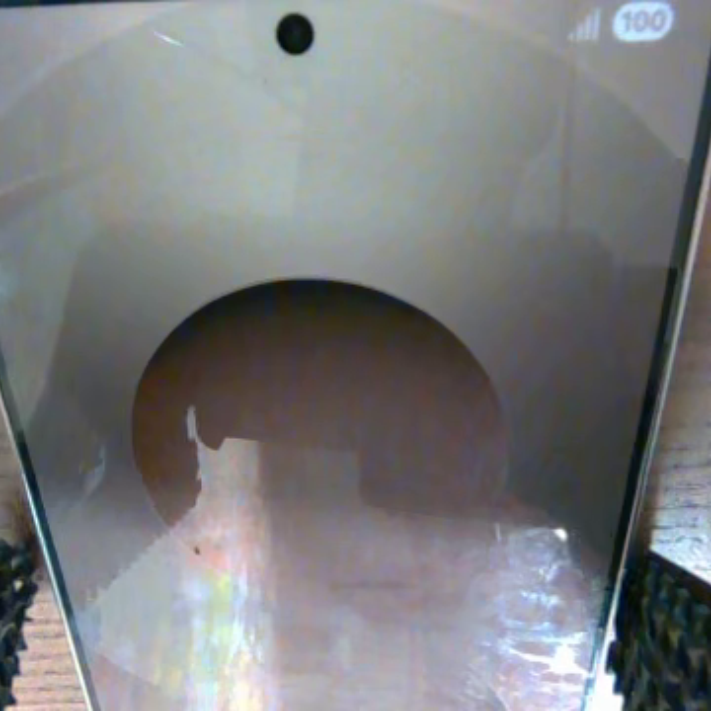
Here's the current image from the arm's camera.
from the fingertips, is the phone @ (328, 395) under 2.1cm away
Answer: No
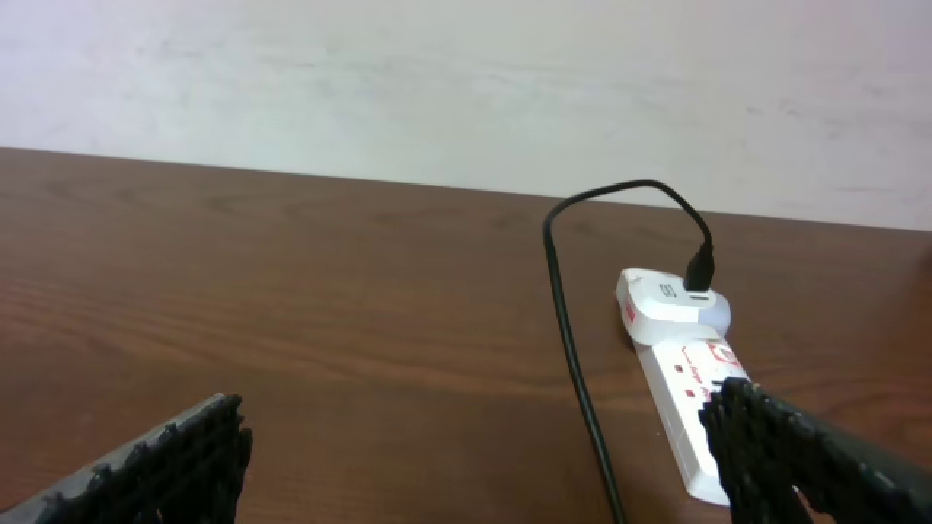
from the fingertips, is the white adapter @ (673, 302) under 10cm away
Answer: No
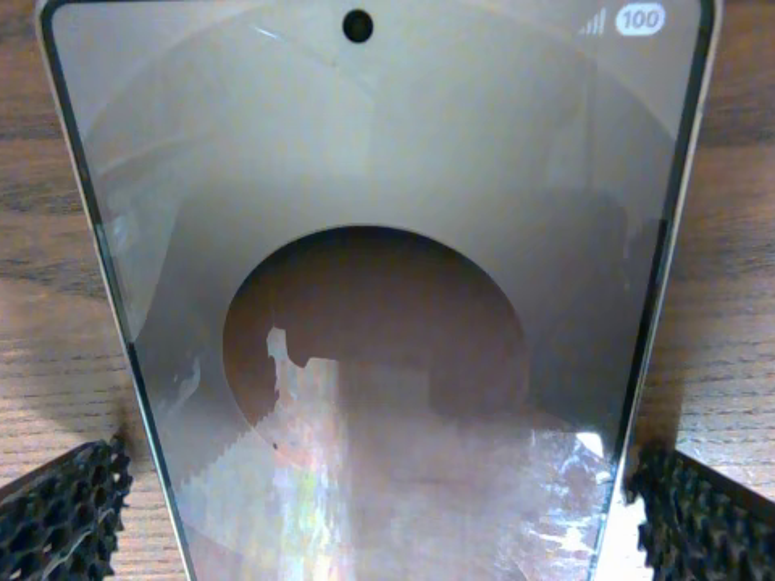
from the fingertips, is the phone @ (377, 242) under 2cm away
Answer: No
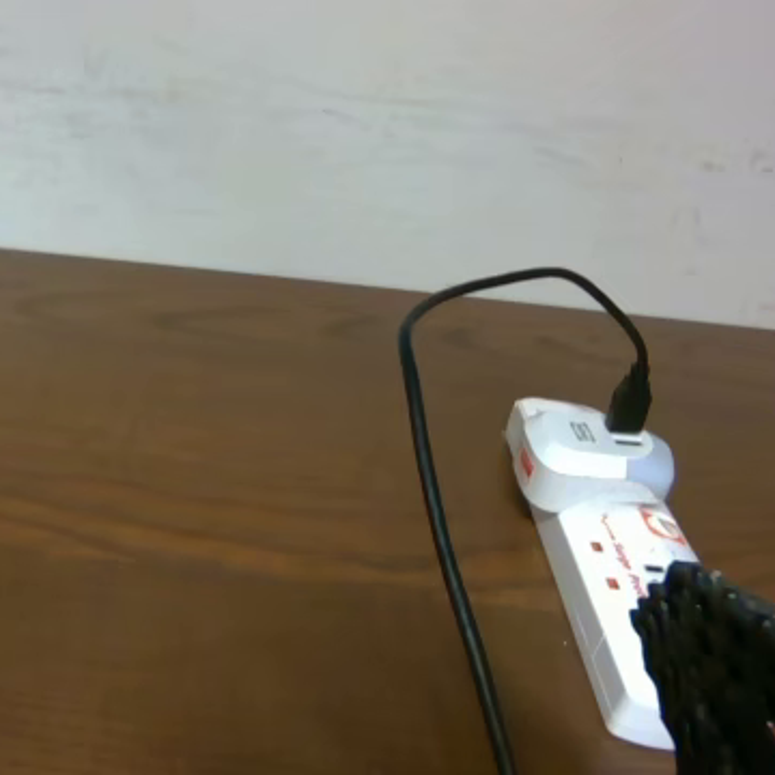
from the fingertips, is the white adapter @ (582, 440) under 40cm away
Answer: Yes
